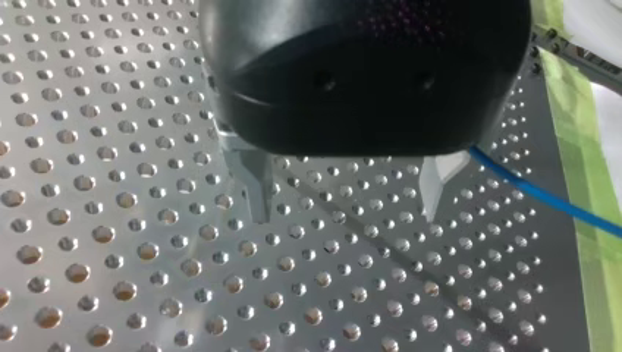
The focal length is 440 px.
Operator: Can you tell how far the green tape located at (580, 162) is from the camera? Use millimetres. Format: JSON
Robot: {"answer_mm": 362}
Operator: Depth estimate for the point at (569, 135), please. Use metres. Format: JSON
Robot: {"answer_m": 0.380}
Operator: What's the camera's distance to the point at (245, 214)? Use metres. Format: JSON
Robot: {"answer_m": 0.226}
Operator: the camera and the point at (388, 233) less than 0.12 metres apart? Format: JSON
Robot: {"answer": false}
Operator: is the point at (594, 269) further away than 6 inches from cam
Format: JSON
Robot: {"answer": true}
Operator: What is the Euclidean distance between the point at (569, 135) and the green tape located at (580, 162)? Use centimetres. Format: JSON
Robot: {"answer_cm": 3.0}
